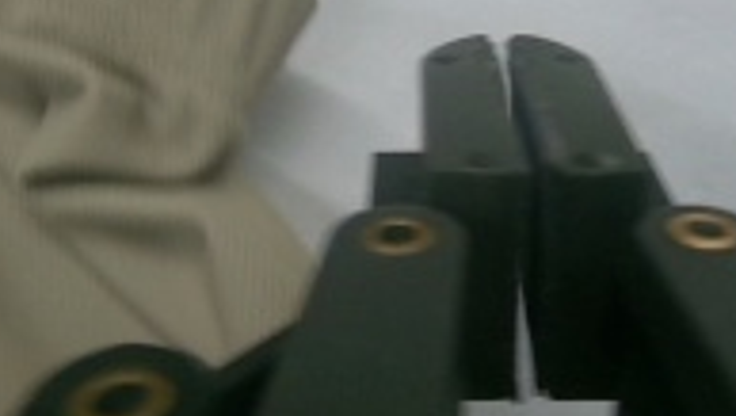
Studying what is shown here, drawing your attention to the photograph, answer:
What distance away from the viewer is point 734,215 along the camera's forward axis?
0.077 m

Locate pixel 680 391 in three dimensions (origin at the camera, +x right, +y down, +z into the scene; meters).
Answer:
(0.025, 0.014, 0.065)

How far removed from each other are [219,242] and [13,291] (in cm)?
4.0

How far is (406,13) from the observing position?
0.529 feet

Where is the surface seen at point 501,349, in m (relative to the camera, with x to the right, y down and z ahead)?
(0.013, 0.014, 0.083)

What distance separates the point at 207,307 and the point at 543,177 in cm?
7.8

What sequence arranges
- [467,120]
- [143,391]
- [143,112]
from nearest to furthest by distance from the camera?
1. [143,391]
2. [467,120]
3. [143,112]

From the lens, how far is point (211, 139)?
15.9 centimetres

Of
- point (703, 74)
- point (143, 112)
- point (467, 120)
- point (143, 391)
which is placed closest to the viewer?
point (143, 391)

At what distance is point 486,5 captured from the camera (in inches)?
6.27

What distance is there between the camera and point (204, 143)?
159 mm

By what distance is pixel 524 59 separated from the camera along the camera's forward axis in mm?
112

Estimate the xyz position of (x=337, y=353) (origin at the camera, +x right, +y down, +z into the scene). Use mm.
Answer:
(-2, 11, 63)

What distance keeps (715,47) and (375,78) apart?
0.210 feet

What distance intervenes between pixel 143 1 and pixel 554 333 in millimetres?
125

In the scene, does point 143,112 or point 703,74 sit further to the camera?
point 143,112

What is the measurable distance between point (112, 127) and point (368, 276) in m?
0.108

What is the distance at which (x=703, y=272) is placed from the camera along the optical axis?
69mm

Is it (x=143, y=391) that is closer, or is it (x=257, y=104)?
(x=143, y=391)

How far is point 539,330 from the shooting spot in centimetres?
8.5

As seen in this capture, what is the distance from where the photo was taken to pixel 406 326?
0.214ft

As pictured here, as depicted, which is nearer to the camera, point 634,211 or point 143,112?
point 634,211
